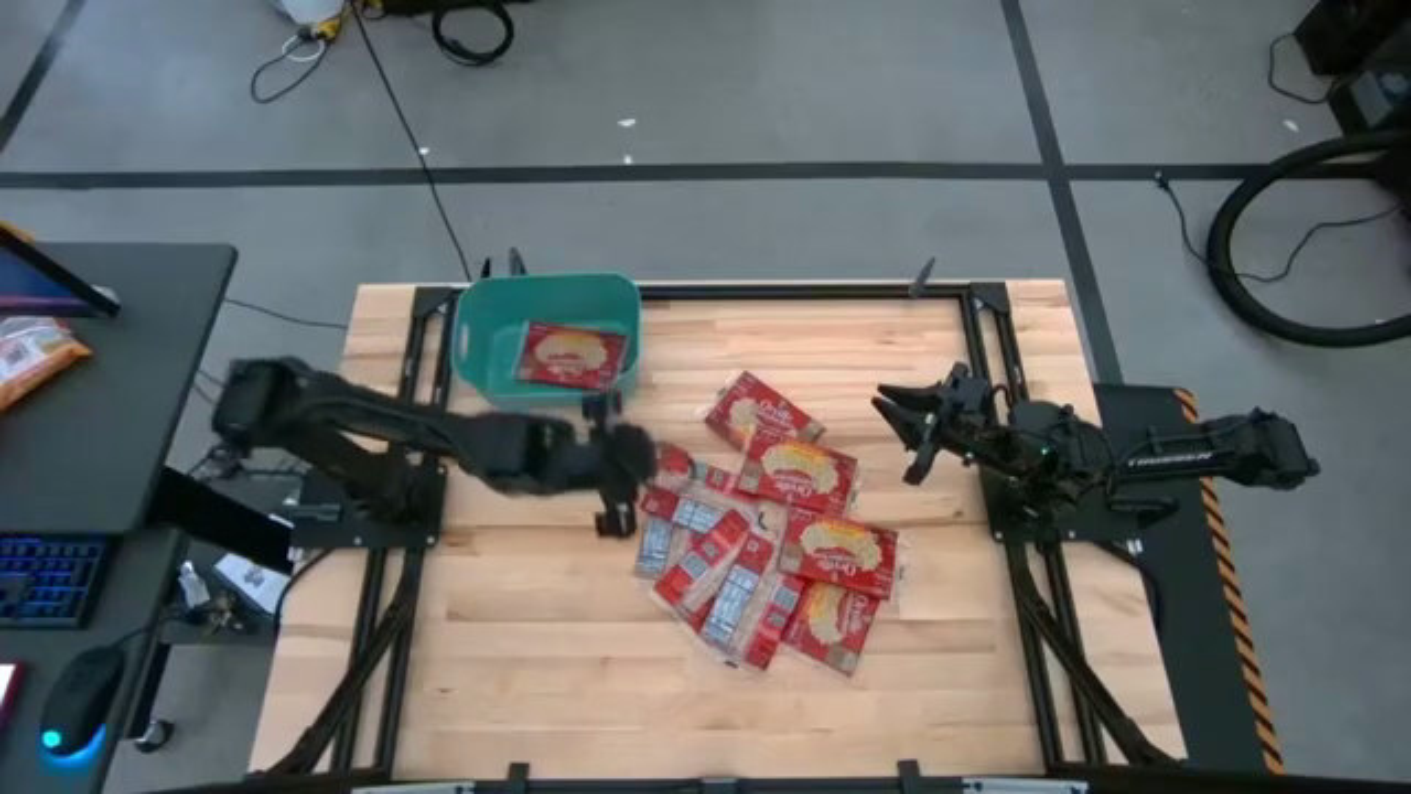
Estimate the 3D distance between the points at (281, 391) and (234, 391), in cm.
3.8
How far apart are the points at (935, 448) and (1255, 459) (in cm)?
36.7
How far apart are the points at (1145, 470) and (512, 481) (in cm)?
76.6
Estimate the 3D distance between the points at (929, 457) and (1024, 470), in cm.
12.6
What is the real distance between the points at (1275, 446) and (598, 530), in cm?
82.3
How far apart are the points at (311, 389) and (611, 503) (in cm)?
35.9
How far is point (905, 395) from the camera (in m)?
0.919
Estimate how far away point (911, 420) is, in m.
0.877
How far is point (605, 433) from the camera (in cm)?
87.9
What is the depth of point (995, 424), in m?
0.869
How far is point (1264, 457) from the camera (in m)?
0.807
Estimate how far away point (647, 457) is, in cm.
81.9
